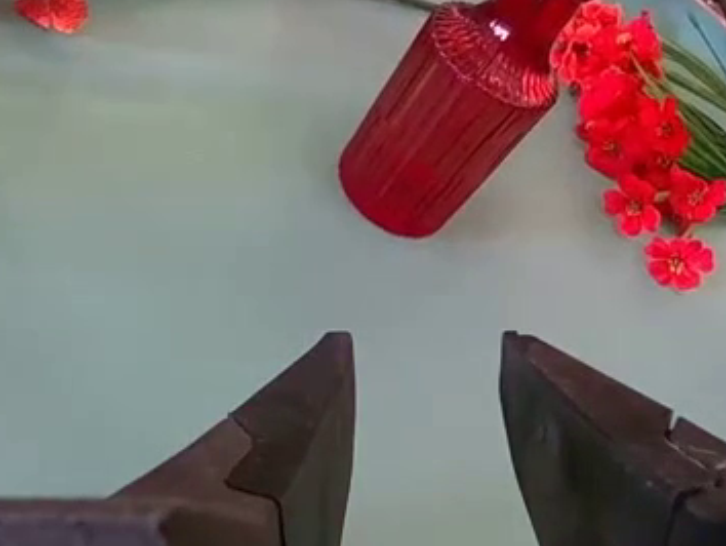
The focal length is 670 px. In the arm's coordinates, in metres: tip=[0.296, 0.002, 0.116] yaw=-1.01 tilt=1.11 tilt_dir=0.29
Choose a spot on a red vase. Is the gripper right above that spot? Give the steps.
Red vase: at (470, 93)
Going straight down, the gripper lands at: (209, 544)
Gap right in the picture: about 0.048 m
Gap up in the picture: about 0.142 m
Picture right, in the arm's axes = (cos(yaw), sin(yaw)) = (cos(-1.01), sin(-1.01)) = (0.532, -0.847)
Picture up, in the arm's axes = (-sin(yaw), cos(yaw)) = (0.847, 0.532)
Move = gap right * picture right + gap up * picture up = 0.048 * (0.532, -0.847) + 0.142 * (0.847, 0.532) = (0.146, 0.035) m
Goal = tip + move = (0.296, 0.002) + (0.146, 0.035) = (0.442, 0.037) m
Distance to move = sqrt(0.146^2 + 0.035^2) = 0.150 m
Lined up (within 0.02 m)? 0.150 >= 0.02, so no
